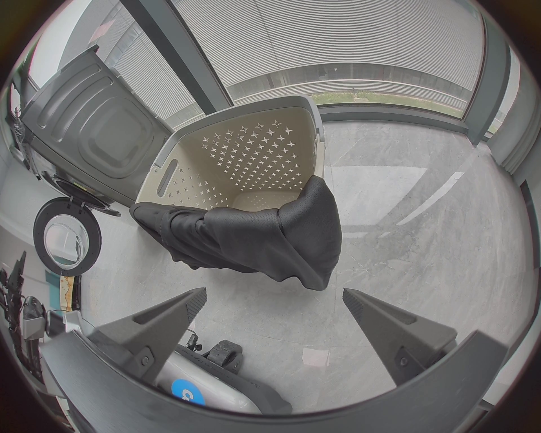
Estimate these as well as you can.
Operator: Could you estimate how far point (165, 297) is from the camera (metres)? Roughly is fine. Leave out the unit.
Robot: 0.56
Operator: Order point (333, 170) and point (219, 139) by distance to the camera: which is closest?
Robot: point (219, 139)
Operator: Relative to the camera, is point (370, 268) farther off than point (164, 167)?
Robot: yes
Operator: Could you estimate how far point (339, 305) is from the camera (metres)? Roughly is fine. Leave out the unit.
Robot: 0.37
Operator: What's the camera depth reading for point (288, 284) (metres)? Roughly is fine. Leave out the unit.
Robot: 0.44
